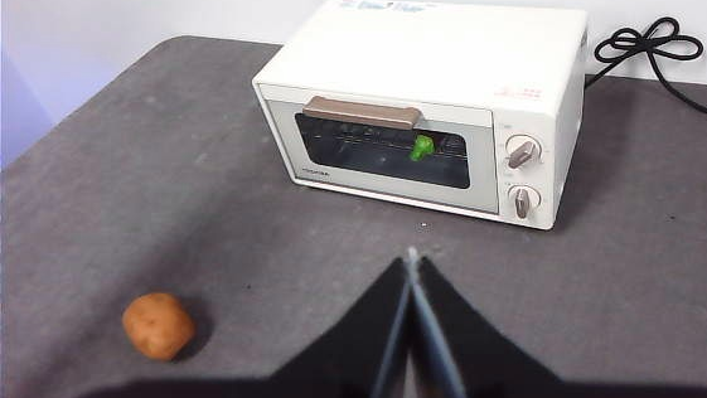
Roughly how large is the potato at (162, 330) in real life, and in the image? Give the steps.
Actual size: about 7.8 cm
Opposite edges: (133, 301), (180, 348)
Size in pixels = sqrt((180 - 133)^2 + (348 - 301)^2) = 66 px
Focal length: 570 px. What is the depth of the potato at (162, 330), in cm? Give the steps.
Depth = focal length * actual size / size in pixels = 570 * 7.8 / 66 = 67.4 cm
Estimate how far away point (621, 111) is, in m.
0.855
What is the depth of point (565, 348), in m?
0.593
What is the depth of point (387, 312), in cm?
9.9
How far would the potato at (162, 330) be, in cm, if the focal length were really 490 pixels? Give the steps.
Depth = focal length * actual size / size in pixels = 490 * 7.8 / 66 = 57.9 cm
